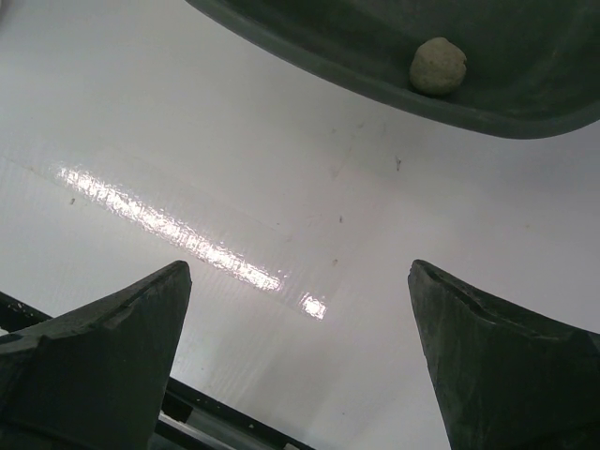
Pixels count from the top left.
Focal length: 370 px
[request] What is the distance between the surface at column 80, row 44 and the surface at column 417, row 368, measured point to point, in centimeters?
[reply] roughly 32.9 cm
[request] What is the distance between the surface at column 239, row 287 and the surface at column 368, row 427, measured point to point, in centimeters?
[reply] roughly 15.7 cm
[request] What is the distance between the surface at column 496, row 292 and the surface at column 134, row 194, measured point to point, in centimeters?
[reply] roughly 26.5 cm
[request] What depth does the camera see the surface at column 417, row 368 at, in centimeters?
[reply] roughly 27.6 cm
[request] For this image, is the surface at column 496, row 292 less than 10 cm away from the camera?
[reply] no
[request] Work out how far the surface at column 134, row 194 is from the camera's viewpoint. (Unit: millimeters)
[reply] roughly 262 mm
